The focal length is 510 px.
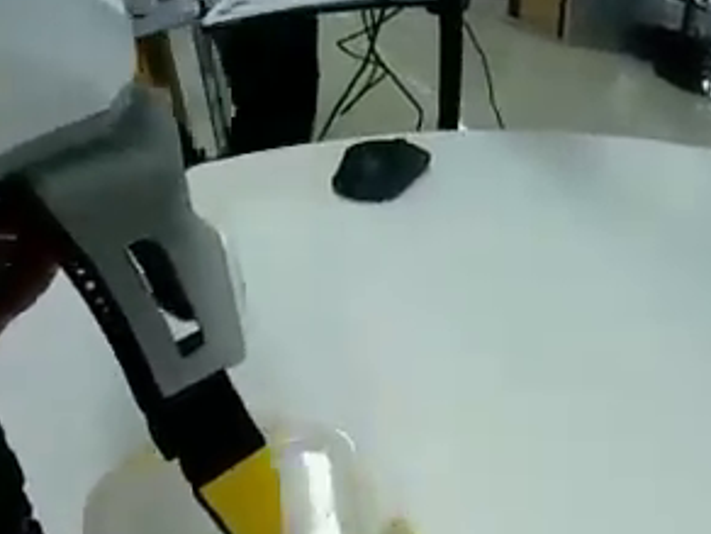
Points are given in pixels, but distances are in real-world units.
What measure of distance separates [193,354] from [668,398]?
0.298 meters

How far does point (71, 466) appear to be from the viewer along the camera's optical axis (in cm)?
25.0

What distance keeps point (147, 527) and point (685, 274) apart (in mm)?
444

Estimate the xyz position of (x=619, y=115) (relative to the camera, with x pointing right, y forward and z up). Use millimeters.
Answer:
(1363, 2394, 891)

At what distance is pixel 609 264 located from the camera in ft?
1.255

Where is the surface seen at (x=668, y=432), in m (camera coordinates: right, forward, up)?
(0.194, 0.261, -0.085)

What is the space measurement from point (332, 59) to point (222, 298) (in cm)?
270.2

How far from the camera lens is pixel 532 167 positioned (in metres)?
0.501

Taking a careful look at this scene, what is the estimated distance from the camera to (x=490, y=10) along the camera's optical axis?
13.597 ft

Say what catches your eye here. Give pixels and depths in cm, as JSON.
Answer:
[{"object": "dark computer mouse", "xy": [383, 164], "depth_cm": 43.9}]

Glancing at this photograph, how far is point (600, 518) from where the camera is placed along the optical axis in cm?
22.2

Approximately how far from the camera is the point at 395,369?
0.981 ft

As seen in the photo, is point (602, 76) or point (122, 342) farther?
point (602, 76)

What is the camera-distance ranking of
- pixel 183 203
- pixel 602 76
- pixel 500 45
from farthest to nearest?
pixel 500 45, pixel 602 76, pixel 183 203

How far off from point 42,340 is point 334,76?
2.227m

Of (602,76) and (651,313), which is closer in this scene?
(651,313)

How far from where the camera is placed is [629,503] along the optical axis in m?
0.227

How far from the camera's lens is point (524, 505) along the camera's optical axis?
22.9 centimetres
